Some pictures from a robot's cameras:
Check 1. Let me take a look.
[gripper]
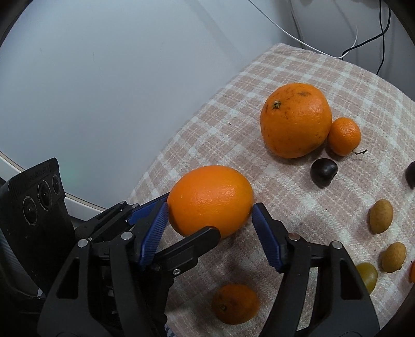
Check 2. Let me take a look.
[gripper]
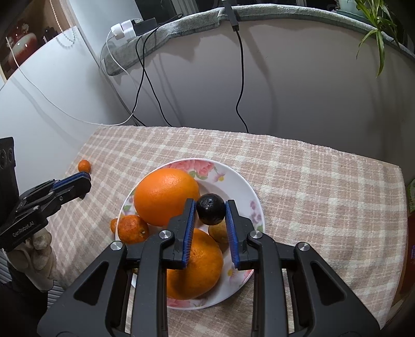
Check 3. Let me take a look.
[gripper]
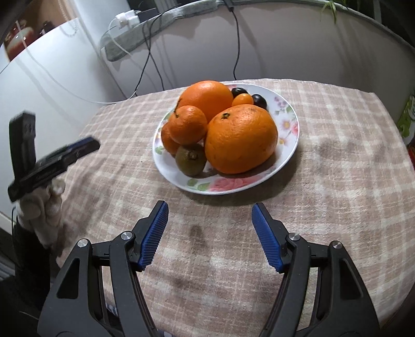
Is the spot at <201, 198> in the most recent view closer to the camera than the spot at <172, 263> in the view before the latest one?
no
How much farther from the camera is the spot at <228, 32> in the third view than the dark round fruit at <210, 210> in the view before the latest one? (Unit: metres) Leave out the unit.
0.203
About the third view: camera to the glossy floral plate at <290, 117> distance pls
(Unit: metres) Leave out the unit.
0.163
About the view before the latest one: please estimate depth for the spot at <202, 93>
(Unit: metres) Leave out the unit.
0.392
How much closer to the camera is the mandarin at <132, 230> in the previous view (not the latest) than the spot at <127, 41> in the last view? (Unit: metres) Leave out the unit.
0.201
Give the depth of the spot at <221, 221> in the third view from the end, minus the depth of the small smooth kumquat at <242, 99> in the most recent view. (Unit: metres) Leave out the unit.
-0.067
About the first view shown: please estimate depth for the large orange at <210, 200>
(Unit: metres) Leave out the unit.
0.104
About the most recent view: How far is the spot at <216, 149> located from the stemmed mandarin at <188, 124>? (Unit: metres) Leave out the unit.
0.032
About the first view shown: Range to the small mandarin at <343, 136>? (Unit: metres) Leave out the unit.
0.096
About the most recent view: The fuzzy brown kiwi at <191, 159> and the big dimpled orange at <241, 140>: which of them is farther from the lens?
fuzzy brown kiwi
